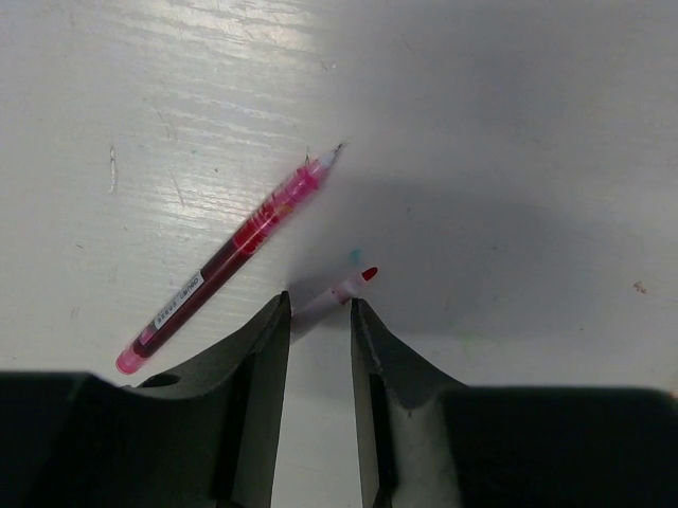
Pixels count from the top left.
- viewer distance to the spot at (165, 53): 4.8 inches
- the counter at (509, 127) distance from viewpoint: 5.0 inches
- camera range to the spot at (116, 288): 6.2 inches
- viewer distance to the spot at (502, 25): 4.5 inches
